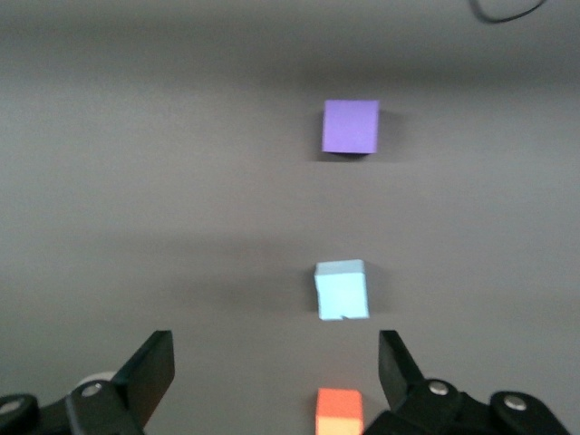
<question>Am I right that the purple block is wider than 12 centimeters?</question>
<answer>no</answer>
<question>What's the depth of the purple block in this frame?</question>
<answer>Roughly 41.4 centimeters from the viewpoint.</answer>
